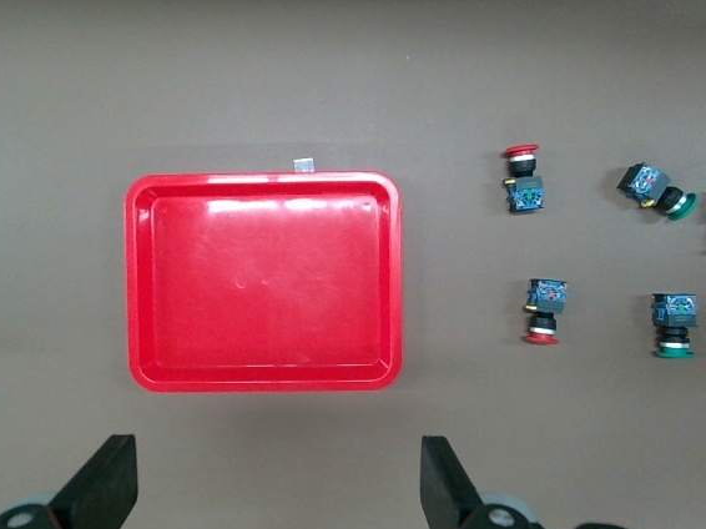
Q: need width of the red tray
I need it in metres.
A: ~0.33 metres
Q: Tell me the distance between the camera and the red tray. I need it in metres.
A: ~0.61 metres
